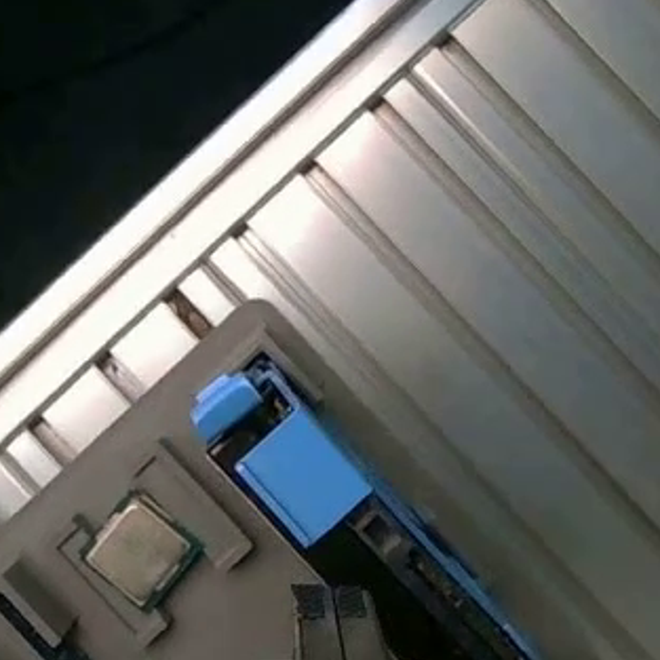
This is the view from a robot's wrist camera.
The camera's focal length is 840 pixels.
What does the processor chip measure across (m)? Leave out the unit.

0.037

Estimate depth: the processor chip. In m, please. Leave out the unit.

0.333

